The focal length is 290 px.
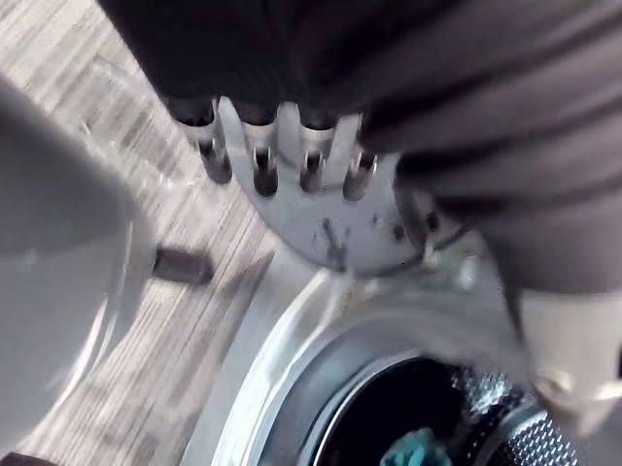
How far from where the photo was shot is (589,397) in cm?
10.3

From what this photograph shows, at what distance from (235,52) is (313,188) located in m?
0.093

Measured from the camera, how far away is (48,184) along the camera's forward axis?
0.189 metres

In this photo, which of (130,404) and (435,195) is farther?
(130,404)

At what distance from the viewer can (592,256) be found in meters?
0.073

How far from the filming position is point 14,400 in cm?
19.1

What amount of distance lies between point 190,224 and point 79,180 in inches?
13.41

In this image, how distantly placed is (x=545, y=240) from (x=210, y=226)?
55.6cm

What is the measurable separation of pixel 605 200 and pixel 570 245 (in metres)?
0.012

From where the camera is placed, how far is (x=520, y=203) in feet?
0.219

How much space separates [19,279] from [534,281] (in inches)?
10.17

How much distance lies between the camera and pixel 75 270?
8.29 inches

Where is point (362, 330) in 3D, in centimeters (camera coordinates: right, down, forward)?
(4.6, 9.6, 31.8)

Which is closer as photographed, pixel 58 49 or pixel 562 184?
pixel 562 184

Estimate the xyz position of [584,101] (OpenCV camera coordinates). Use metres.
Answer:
(0.046, -0.025, 0.051)

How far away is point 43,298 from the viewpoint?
19.1cm

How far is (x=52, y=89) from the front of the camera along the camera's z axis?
490mm

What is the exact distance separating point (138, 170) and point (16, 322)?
0.411 meters

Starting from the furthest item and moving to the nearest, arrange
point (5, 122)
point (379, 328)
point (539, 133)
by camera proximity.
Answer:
point (379, 328), point (5, 122), point (539, 133)

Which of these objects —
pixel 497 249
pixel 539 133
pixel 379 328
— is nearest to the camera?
pixel 539 133

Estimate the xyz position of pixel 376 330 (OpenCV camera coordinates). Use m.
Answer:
(0.061, 0.094, 0.311)

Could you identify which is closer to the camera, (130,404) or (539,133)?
(539,133)

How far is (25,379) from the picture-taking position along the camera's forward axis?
0.194 metres
